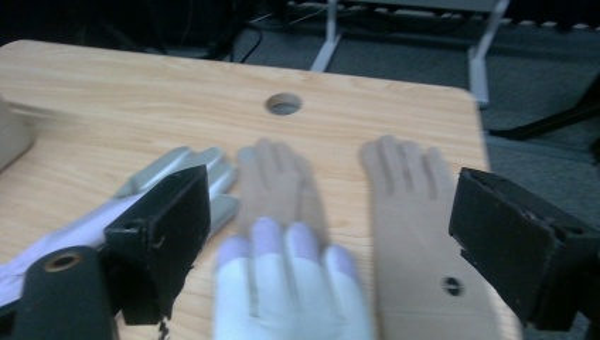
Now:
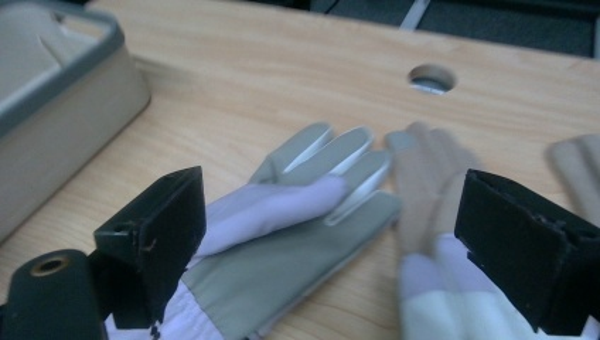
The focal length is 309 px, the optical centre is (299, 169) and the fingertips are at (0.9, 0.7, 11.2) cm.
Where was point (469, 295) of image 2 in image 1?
[259, 259]
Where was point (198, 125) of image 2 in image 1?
[78, 160]
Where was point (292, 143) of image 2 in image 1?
[154, 165]
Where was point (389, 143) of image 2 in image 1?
[238, 157]
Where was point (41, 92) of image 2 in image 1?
out of view
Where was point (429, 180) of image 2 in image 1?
[263, 181]
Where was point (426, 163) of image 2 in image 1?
[261, 168]
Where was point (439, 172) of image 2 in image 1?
[270, 174]
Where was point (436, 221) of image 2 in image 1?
[262, 212]
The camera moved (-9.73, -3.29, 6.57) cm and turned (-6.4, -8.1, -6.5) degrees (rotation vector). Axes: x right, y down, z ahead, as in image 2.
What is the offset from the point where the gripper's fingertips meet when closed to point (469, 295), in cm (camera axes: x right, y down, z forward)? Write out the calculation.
In image 1: (259, 259)
Lens distortion: small
With the camera's turn undone = (259, 259) rotated by (6.4, 8.1, 6.5) degrees = (296, 219)
Parallax in x = 296 - 469 = -173 px
Pixels from centre = 296 - 299 = -3 px
Depth = (focal length * move right - pixels from centre * move ahead) / parallax = (309 * (-9.73) - (-3) * 6.57) / (-173) = (-3006.57 - (-19.71)) / (-173) = -2986.86 / (-173) = 17.3 cm
Right of the camera = (x - centre x) * depth / focal length = (469 - 299) * 17.3 / 309 = 9.5 cm
Down from the camera = (y - centre y) * depth / focal length = (295 - 169) * 17.3 / 309 = 7.1 cm
From the fingertips = (right, down, depth) - fingertips = (9.5, 7.1, 17.3) - (0.9, 0.7, 11.2) = (8.6, 6.4, 6.1) cm
Between the fingers? no
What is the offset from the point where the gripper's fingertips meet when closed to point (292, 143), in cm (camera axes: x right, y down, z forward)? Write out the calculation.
In image 1: (154, 165)
Lens distortion: small
With the camera's turn undone = (154, 165) rotated by (6.4, 8.1, 6.5) degrees = (206, 118)
Parallax in x = 206 - 292 = -86 px
Pixels from centre = 206 - 299 = -93 px
Depth = (focal length * move right - pixels from centre * move ahead) / parallax = (309 * (-9.73) - (-93) * 6.57) / (-86) = (-3006.57 - (-611.01)) / (-86) = -2395.56 / (-86) = 27.9 cm
Right of the camera = (x - centre x) * depth / focal length = (292 - 299) * 27.9 / 309 = -0.6 cm
Down from the camera = (y - centre y) * depth / focal length = (143 - 169) * 27.9 / 309 = -2.3 cm
From the fingertips = (right, down, depth) - fingertips = (-0.6, -2.3, 27.9) - (0.9, 0.7, 11.2) = (-1.5, -3.0, 16.7) cm
Between the fingers? no
